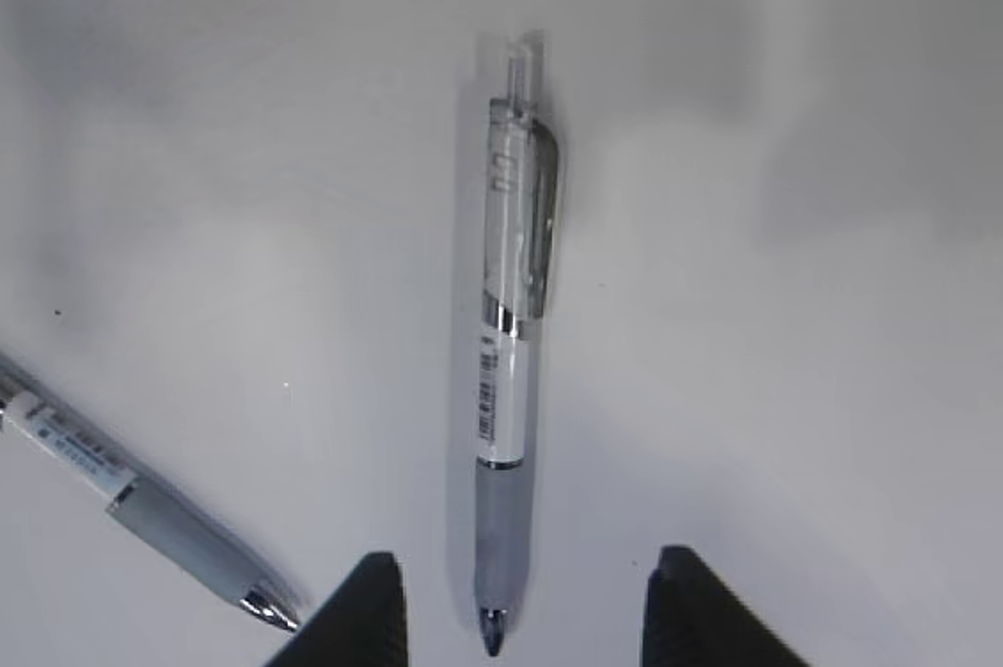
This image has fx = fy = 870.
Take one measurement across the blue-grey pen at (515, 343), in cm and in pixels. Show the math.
Real size ≈ 14.4 cm
Edges: (504, 632), (527, 44)
Apparent size = √((527 - 504)² + (632 - 44)²) = 588 px
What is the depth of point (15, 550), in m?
0.235
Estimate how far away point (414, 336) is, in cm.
21.2
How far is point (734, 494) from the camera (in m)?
0.220
